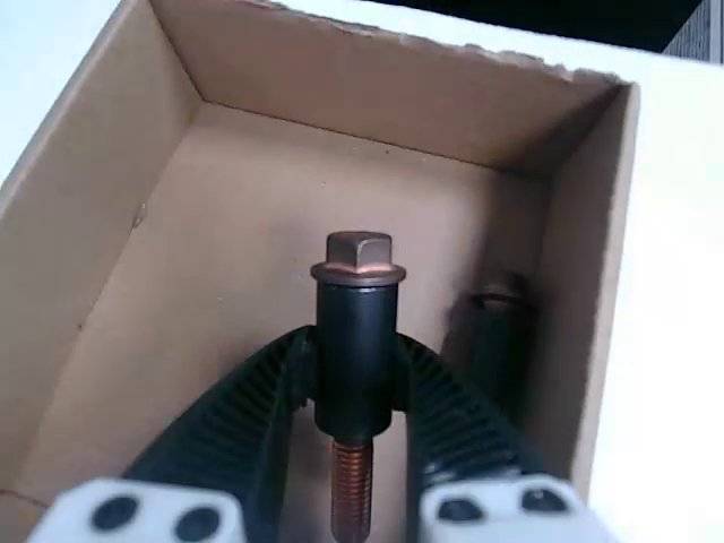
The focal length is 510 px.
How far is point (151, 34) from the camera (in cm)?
17.8
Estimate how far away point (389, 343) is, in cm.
12.4
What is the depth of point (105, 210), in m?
0.177
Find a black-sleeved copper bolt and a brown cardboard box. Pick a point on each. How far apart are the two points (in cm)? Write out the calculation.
Black-sleeved copper bolt: at (358, 277), depth ≈ 11.6 cm
Brown cardboard box: at (222, 132), depth ≈ 20.7 cm
Offset in the image plane ≈ 8.2 cm
Depth offset = 20.7 - 11.6 = 9.1 cm
Straight-line distance = sqrt(offset in the image plane^2 + depth offset^2) = sqrt(8.2^2 + 9.1^2) = 12.2 cm
